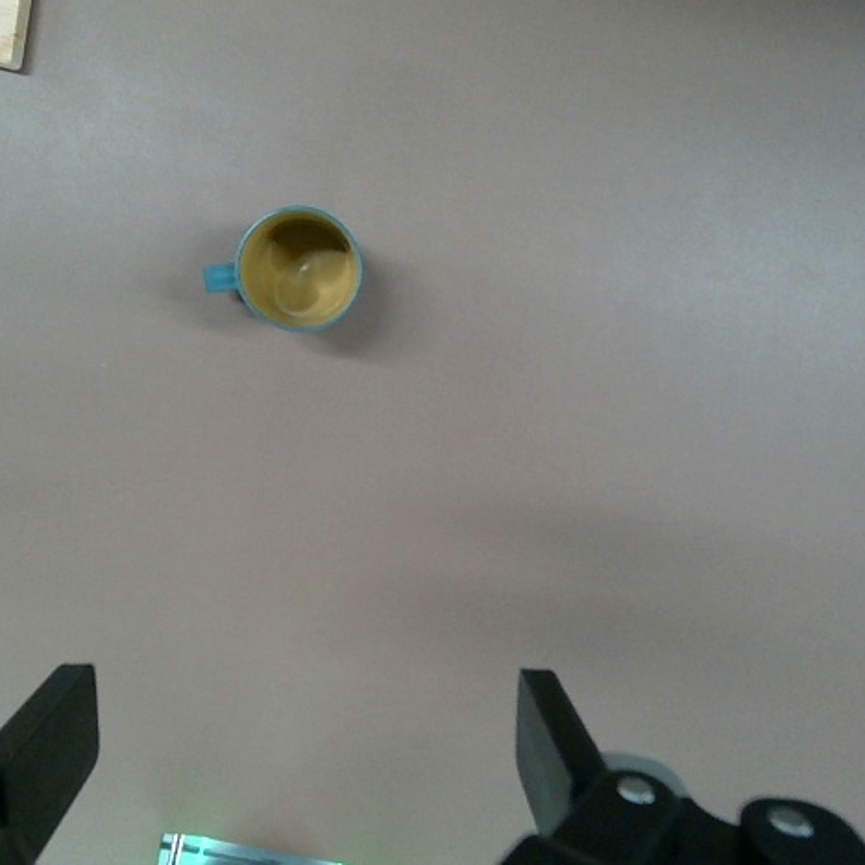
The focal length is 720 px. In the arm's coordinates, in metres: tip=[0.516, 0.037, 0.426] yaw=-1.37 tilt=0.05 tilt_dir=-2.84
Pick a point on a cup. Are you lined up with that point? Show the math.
Cup: pixel (296, 268)
Going straight down, the gripper lands at: (340, 409)
Error right in the image ≈ -0.033 m
Error up in the image ≈ 0.113 m
Image right, in the arm's axes = (cos(yaw), sin(yaw)) = (cos(-1.37), sin(-1.37)) = (0.199, -0.980)
Image up, in the arm's axes = (-sin(yaw), cos(yaw)) = (0.980, 0.199)
Move = error right × image right + error up × image up = -0.033 × (0.199, -0.980) + 0.113 × (0.980, 0.199) = (0.104, 0.055) m
New position = tip + move = (0.516, 0.037) + (0.104, 0.055) = (0.620, 0.092) m
Length of the move = √(0.104² + 0.055²) = 0.118 m
Lined up (within 0.02 m)? 0.118 ≥ 0.02, so no
